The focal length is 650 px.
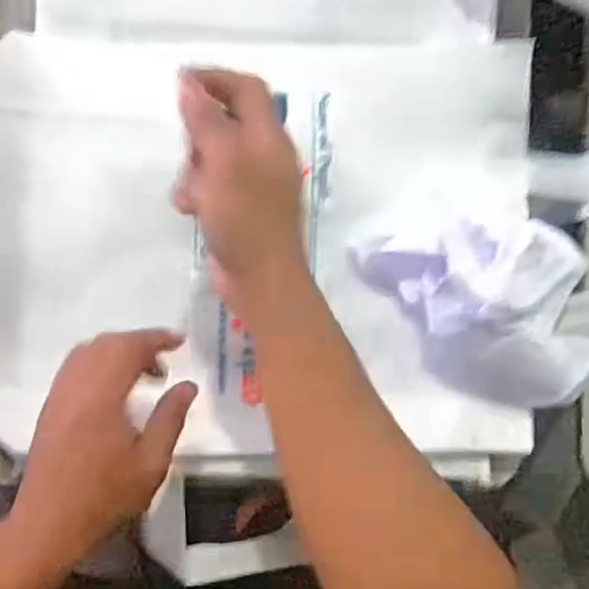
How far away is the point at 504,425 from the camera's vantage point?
0.476 metres

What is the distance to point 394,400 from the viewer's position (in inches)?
18.93

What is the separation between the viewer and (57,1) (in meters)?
0.467

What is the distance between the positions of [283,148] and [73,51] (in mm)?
224

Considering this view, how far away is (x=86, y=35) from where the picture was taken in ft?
1.557

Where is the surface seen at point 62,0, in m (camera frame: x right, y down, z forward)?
(-0.166, -0.207, 0.469)

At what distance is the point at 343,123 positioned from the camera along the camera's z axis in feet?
1.582

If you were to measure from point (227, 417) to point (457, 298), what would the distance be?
17.6 cm

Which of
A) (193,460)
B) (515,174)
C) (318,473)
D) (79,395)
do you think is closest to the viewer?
(318,473)

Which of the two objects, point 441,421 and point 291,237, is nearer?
point 291,237

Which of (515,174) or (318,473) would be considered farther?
(515,174)

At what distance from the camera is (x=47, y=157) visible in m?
0.448

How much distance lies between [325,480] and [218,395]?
0.518 feet

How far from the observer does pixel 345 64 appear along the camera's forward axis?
49.8 cm

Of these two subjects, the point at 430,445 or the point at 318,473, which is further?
the point at 430,445

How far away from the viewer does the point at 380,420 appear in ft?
1.044

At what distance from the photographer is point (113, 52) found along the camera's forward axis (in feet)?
1.572

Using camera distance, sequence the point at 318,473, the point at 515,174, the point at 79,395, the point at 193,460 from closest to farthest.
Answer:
the point at 318,473, the point at 79,395, the point at 193,460, the point at 515,174

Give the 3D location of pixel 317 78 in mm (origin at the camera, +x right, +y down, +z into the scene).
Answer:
(15, -154, 492)

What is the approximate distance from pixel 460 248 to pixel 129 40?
0.281 m

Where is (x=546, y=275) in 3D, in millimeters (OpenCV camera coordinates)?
(167, -10, 457)

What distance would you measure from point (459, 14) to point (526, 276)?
0.202m

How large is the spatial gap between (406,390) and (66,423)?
248 millimetres
